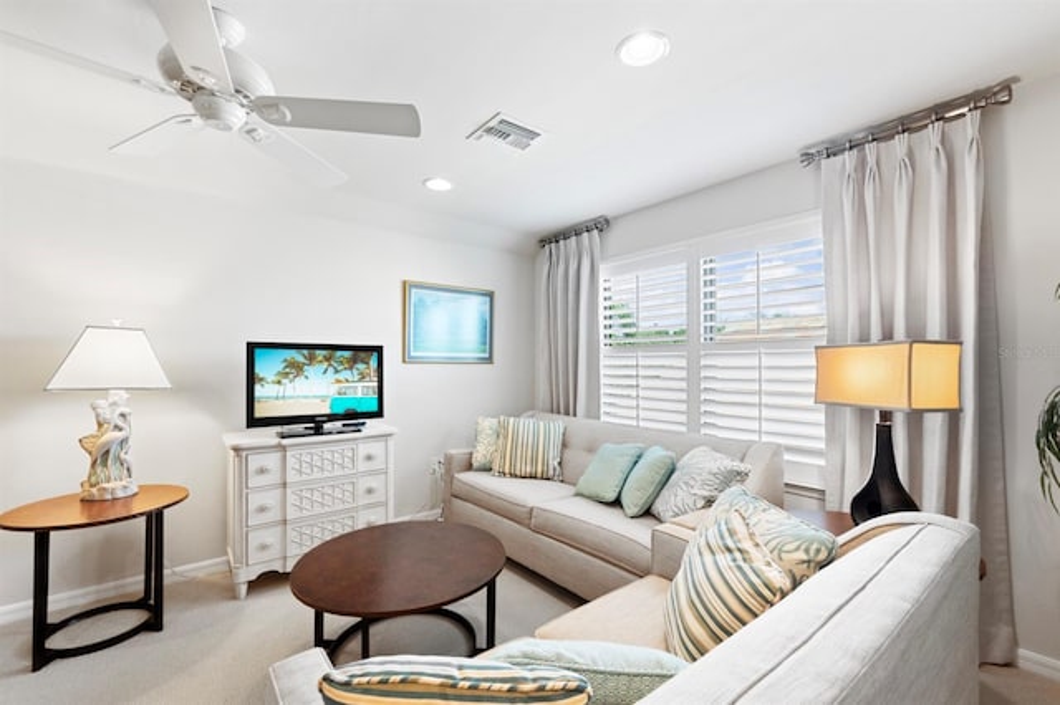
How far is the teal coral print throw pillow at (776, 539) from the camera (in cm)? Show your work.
Endpoints: (726, 489), (823, 567)
Real size ≈ 31.6 cm
Apparent size = √((823 − 726)² + (567 − 489)²) = 124 px
Focal length ≈ 470 px
Depth = focal length × real size ÷ apparent size = 470 × 31.6 ÷ 124 = 119.8 cm
